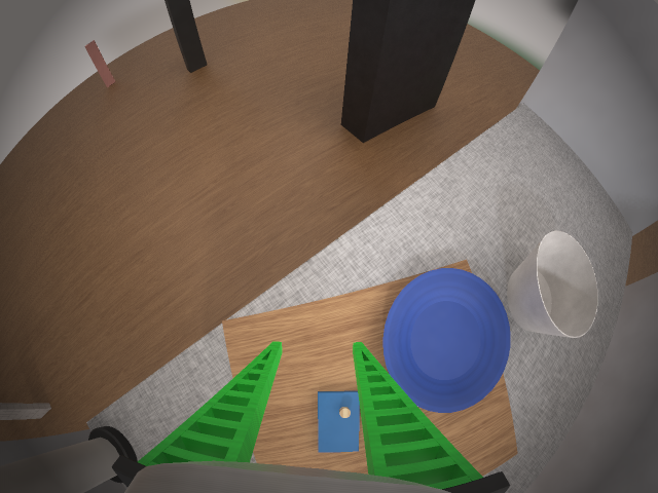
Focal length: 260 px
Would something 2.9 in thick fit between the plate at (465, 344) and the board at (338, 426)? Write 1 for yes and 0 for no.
0
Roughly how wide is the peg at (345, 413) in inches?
0.5 in
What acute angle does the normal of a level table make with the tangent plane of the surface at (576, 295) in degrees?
14°
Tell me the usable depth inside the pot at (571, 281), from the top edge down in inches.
3.5 in
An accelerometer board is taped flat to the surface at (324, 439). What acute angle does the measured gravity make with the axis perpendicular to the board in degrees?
0°
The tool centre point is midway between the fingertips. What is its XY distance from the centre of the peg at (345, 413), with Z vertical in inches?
3.2 in
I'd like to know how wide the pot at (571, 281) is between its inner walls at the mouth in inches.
5.8 in
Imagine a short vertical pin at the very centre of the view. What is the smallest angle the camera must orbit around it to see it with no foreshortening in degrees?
67°
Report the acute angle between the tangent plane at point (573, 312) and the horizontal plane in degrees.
76°
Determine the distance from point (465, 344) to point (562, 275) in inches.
8.5 in
